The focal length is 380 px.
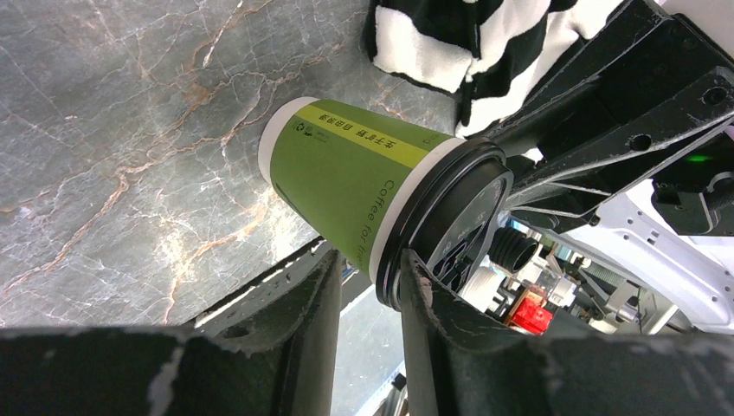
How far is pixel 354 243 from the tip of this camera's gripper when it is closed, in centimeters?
1.3

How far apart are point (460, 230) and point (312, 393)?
0.097 metres

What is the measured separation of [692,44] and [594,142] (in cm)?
6.4

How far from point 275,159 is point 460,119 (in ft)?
0.840

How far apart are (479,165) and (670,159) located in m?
0.120

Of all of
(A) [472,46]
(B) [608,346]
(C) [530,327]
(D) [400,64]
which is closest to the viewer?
(B) [608,346]

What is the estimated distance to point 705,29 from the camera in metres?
0.183

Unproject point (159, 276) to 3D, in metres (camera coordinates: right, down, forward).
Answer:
(-0.113, 0.036, 0.197)

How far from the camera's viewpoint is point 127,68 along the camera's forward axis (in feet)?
0.461

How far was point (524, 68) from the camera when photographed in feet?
1.150

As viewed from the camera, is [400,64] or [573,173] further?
[400,64]

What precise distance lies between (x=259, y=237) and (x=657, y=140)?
8.96 inches

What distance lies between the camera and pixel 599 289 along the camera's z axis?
4.208ft

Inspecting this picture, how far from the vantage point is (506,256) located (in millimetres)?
803

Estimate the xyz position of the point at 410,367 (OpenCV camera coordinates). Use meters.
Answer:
(0.010, 0.041, 0.098)

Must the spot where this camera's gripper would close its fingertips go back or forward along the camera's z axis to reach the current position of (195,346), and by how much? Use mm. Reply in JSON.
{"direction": "back", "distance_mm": 114}

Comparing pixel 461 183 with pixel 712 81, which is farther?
pixel 712 81

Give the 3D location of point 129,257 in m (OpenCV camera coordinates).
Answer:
(-0.117, 0.023, 0.178)

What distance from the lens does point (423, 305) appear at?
0.288 ft

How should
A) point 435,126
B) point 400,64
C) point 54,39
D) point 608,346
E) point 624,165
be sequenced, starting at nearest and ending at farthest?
point 608,346, point 54,39, point 624,165, point 400,64, point 435,126

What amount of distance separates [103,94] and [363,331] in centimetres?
40.0

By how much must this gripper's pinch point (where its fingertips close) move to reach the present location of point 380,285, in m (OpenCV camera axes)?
(0.005, 0.012, 0.003)

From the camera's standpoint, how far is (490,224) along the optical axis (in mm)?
183

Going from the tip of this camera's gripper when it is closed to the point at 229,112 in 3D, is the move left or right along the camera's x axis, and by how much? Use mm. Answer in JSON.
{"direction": "left", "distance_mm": 68}

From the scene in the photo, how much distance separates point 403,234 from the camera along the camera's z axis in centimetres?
14.4

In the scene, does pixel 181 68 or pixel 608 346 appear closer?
pixel 608 346

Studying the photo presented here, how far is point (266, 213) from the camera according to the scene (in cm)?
23.9
